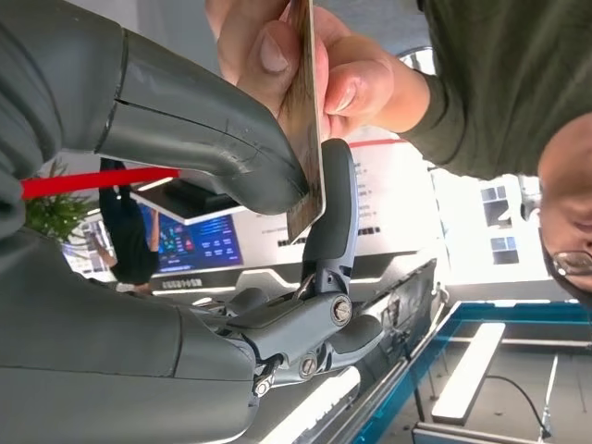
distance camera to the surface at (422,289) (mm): 3946
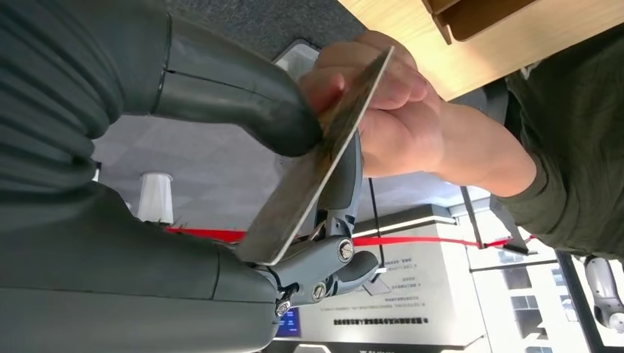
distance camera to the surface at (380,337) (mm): 6466
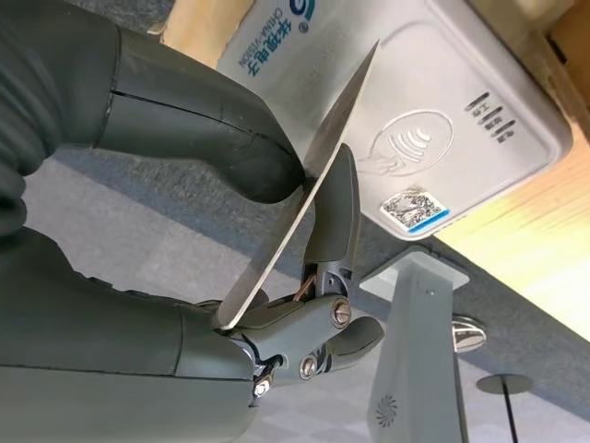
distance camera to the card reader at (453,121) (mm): 155
